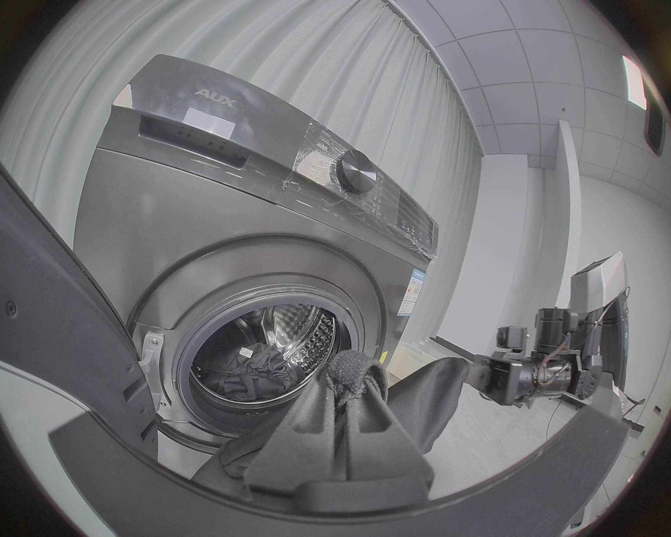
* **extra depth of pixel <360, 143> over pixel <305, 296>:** 584 millimetres
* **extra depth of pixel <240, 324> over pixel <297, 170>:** 297 millimetres
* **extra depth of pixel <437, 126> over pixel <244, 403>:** 902 millimetres
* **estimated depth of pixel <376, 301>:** 333 millimetres
